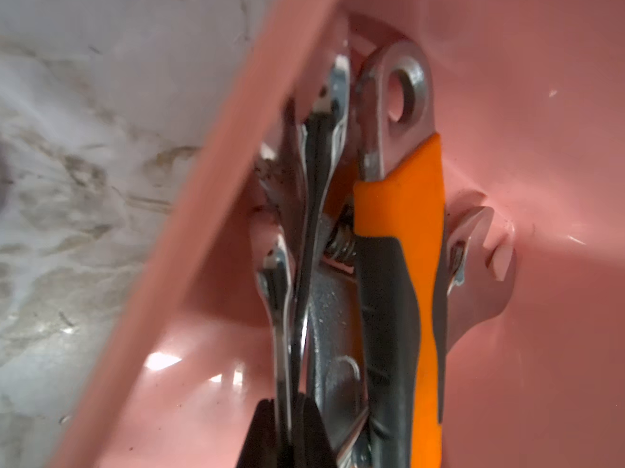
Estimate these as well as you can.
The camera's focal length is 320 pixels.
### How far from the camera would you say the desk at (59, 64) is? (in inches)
3.1 inches

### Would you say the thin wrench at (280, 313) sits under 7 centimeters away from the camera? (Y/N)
N

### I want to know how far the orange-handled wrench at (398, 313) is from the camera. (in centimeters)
7.7 centimeters

